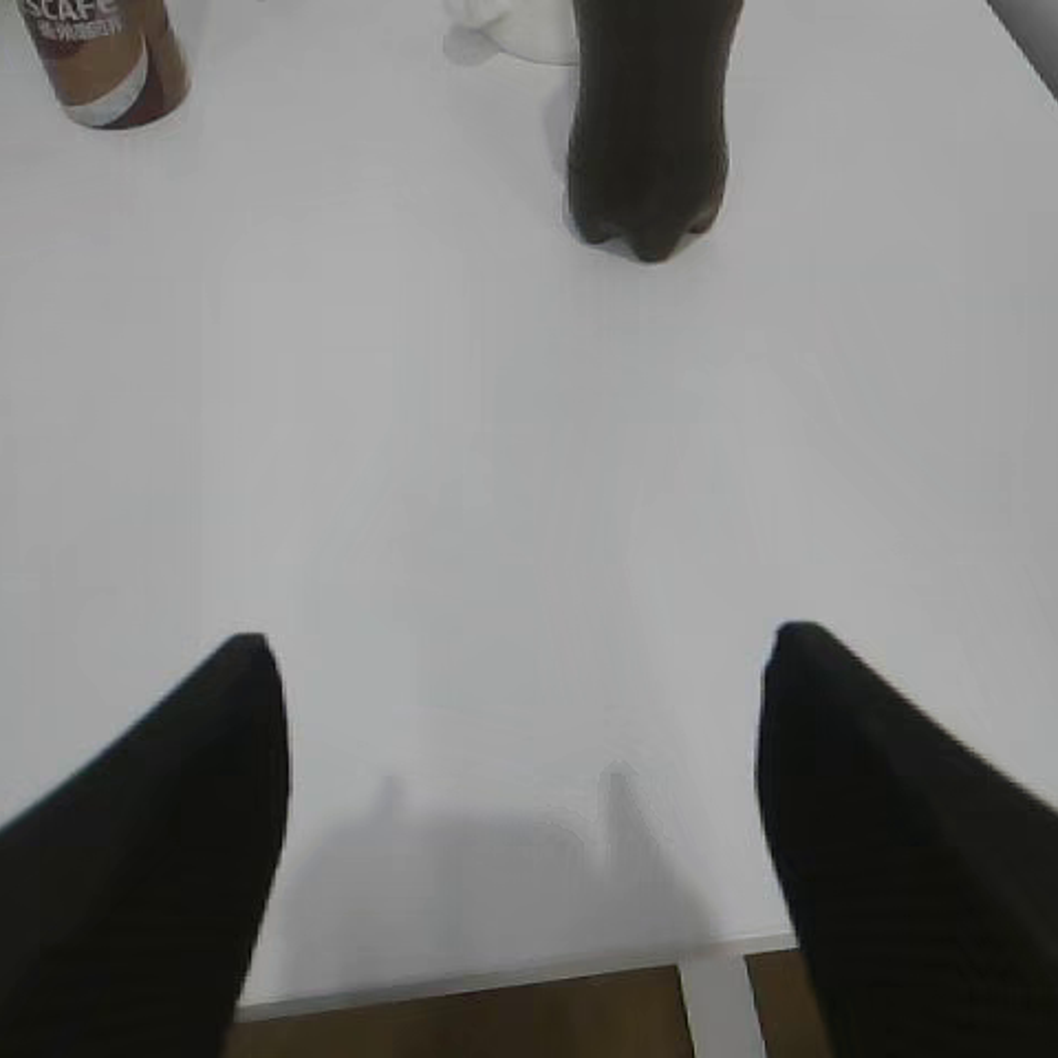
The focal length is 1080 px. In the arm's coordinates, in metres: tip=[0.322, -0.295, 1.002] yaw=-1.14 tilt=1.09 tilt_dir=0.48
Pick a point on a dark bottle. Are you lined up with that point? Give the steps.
Dark bottle: pixel (646, 131)
Where the gripper would land, going straight down: (582, 1045)
Error right in the picture ≈ 0.036 m
Error up in the picture ≈ 0.260 m
Picture right, in the arm's axes = (cos(yaw), sin(yaw)) = (cos(-1.14), sin(-1.14)) = (0.418, -0.909)
Picture up, in the arm's axes = (-sin(yaw), cos(yaw)) = (0.909, 0.418)
Move = error right * picture right + error up * picture up = 0.036 * (0.418, -0.909) + 0.260 * (0.909, 0.418) = (0.251, 0.076) m
Target = tip + move = (0.322, -0.295) + (0.251, 0.076) = (0.573, -0.219) m
Length of the move = sqrt(0.251^2 + 0.076^2) = 0.262 m
Lined up (within 0.02 m)? 0.262 >= 0.02, so no
